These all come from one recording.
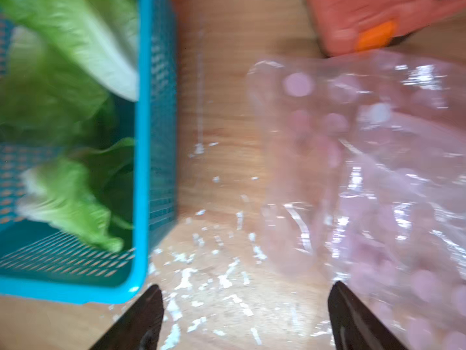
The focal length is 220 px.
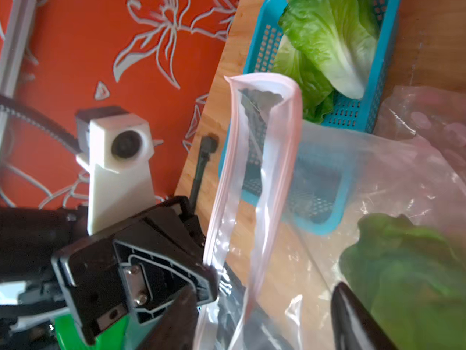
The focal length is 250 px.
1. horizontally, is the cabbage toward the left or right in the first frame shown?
Left
